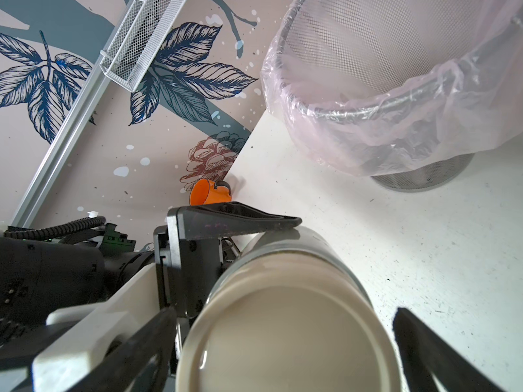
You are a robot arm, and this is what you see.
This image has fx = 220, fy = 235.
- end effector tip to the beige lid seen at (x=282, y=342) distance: 0.5 in
